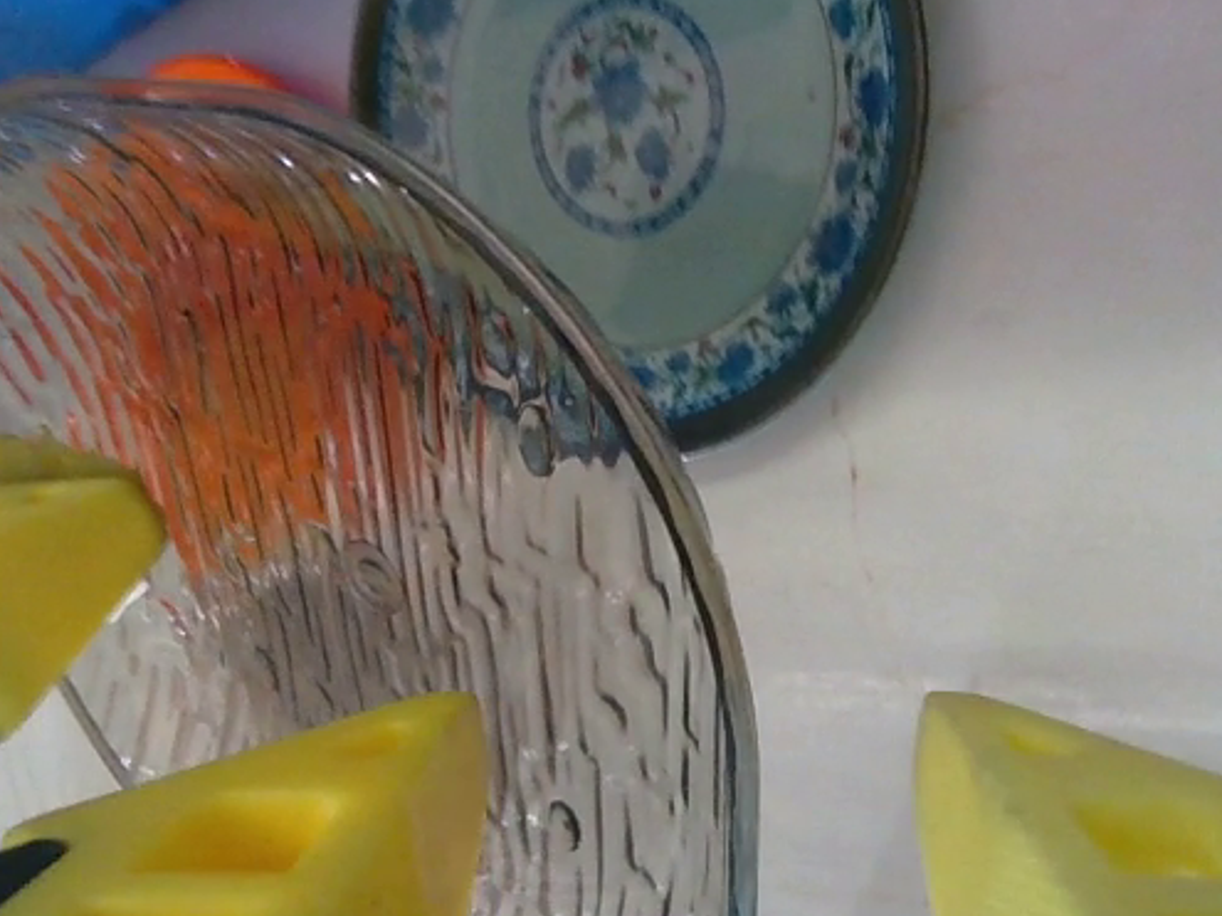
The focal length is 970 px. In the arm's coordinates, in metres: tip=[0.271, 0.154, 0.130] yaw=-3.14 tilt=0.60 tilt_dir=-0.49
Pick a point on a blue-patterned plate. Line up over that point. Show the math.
Blue-patterned plate: pixel (640, 30)
Where the gripper would land: (1005, 466)
Error right in the picture ≈ -0.084 m
Error up in the picture ≈ 0.087 m
Picture right, in the arm's axes = (cos(yaw), sin(yaw)) = (cos(-3.14), sin(-3.14)) = (-1.000, -0.002)
Picture up, in the arm's axes = (-sin(yaw), cos(yaw)) = (0.002, -1.000)
Move = error right × picture right + error up × picture up = -0.084 × (-1.000, -0.002) + 0.087 × (0.002, -1.000) = (0.084, -0.087) m
Goal = tip + move = (0.271, 0.154) + (0.084, -0.087) = (0.355, 0.067) m
Distance to move = √(0.084² + (-0.087)²) = 0.121 m
Lined up before moving (within 0.02 m)? 0.121 ≥ 0.02, so no
